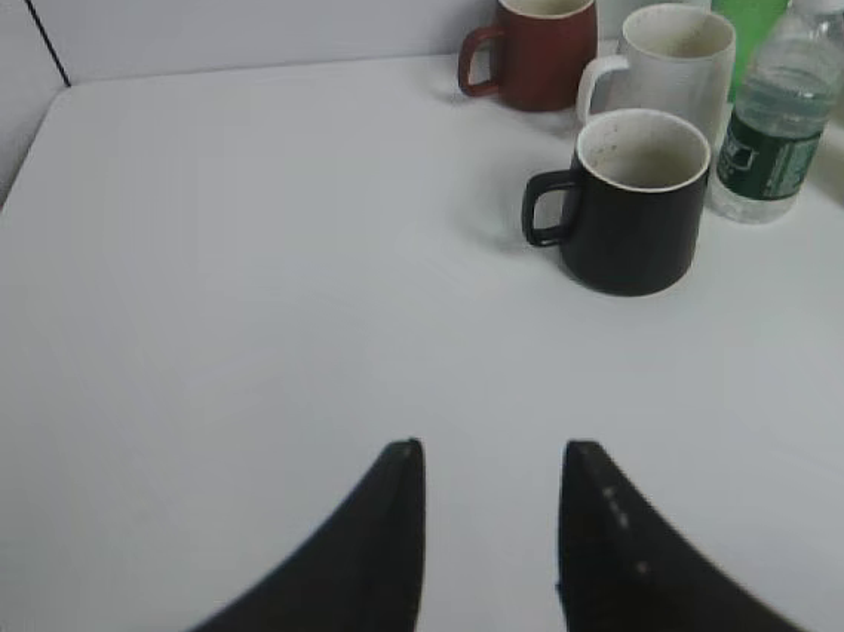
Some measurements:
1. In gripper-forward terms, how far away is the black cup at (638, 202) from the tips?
Still 31.6 cm.
